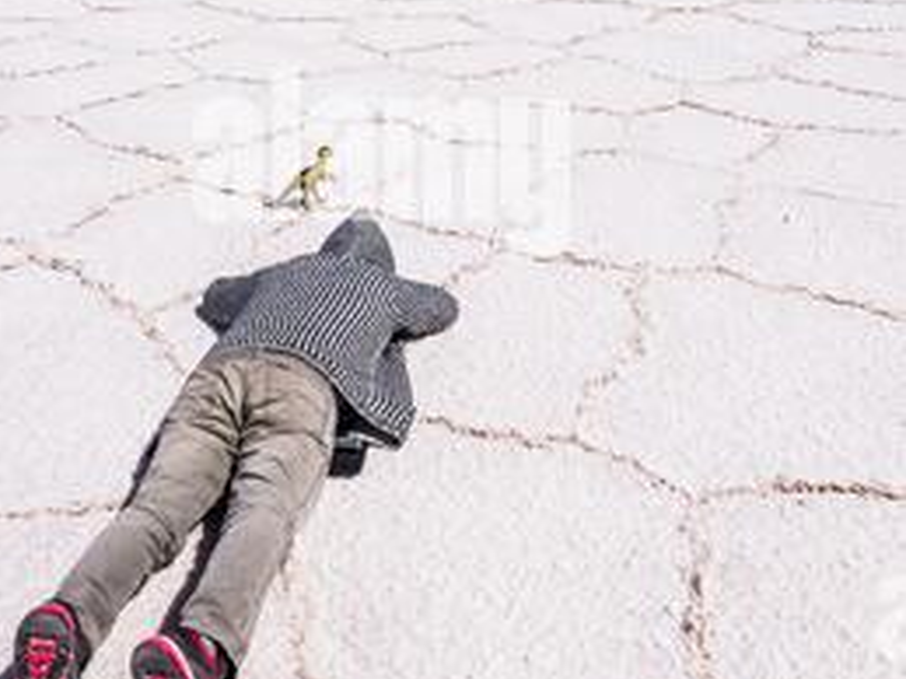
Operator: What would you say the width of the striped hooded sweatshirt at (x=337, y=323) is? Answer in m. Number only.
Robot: 0.49
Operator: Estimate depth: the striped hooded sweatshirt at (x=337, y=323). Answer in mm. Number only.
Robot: 3439
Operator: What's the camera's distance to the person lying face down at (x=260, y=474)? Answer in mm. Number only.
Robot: 3020
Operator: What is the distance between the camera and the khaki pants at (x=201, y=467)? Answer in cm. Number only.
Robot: 309
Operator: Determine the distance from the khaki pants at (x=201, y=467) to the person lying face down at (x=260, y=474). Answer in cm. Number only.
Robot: 15
